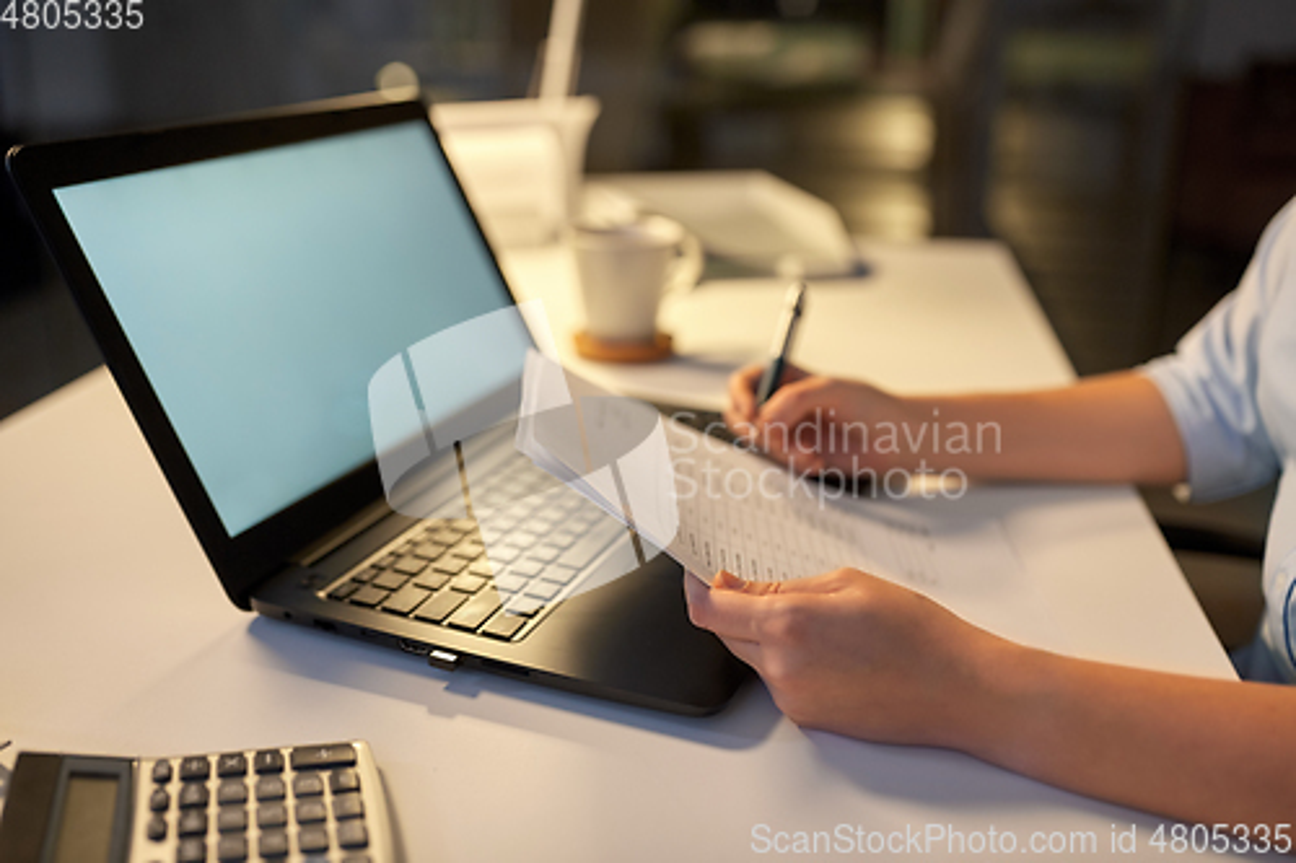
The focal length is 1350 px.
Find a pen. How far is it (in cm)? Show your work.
Location: (781, 343)
Edge pixels: (760, 405), (802, 283)
Size in pixels = √((802 − 760)² + (405 − 283)²) = 129 px
Real size ≈ 8.4 cm
Distance from the camera = focal length × real size / size in pixels = 1350 × 8.4 / 129 = 87.9 cm
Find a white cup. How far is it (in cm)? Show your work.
Location: (631, 273)
Edge pixels: (587, 330), (677, 224)
Size in pixels = √((677 − 587)² + (330 − 224)²) = 139 px
Real size ≈ 10.8 cm
Distance from the camera = focal length × real size / size in pixels = 1350 × 10.8 / 139 = 104.9 cm
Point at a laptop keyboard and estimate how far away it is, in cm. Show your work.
Location: (488, 558)
Edge pixels: (335, 599), (610, 517)
Size in pixels = √((610 − 335)² + (599 − 517)²) = 287 px
Real size ≈ 14.4 cm
Distance from the camera = focal length × real size / size in pixels = 1350 × 14.4 / 287 = 67.7 cm
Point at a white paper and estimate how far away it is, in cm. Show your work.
Location: (789, 519)
Edge pixels: (519, 431), (1043, 602)
Size in pixels = √((1043 − 519)² + (602 − 431)²) = 551 px
Real size ≈ 29.2 cm
Distance from the camera = focal length × real size / size in pixels = 1350 × 29.2 / 551 = 71.5 cm
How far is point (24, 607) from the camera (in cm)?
68.7
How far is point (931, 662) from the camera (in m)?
0.59
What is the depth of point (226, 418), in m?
0.66
